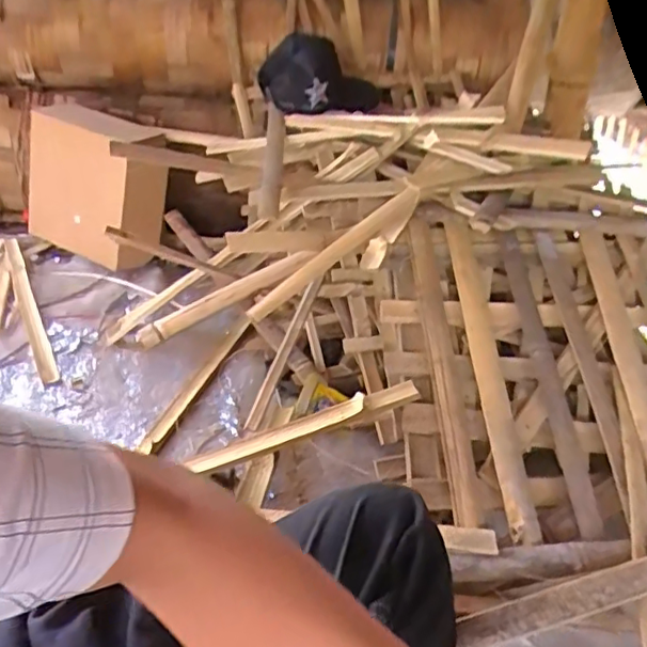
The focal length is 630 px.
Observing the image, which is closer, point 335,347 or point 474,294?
point 474,294

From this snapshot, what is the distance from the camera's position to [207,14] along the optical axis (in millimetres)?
1470

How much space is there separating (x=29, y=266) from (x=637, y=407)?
1084mm

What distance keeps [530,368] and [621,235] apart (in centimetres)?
27.4

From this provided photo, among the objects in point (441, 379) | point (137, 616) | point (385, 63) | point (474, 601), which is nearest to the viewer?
point (137, 616)

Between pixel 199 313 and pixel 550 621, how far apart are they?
0.57 meters

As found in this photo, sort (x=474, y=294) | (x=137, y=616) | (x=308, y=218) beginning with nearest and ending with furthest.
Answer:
1. (x=137, y=616)
2. (x=474, y=294)
3. (x=308, y=218)

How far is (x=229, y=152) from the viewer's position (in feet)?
3.53

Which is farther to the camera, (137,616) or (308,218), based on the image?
(308,218)

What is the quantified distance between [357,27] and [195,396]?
91.8 centimetres

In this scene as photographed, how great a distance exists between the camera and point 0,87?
1.24m

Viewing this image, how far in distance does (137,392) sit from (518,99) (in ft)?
2.68

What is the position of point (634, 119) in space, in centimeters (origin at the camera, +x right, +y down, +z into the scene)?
(110.5, -72.6, 225.4)

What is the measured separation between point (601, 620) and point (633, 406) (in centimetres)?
28.0

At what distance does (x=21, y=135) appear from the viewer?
4.188ft

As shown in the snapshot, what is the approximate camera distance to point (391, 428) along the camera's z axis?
844 millimetres

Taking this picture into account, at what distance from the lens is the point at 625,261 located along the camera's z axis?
3.053 feet

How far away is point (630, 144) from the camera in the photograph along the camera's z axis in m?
2.38

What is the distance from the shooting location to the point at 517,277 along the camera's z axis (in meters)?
0.91

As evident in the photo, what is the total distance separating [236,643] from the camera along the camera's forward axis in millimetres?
322

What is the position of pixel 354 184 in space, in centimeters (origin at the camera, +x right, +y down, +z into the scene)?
(4.9, -21.9, 99.5)

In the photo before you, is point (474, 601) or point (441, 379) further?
point (441, 379)

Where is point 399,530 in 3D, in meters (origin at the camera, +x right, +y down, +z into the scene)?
(0.059, 0.160, 0.491)
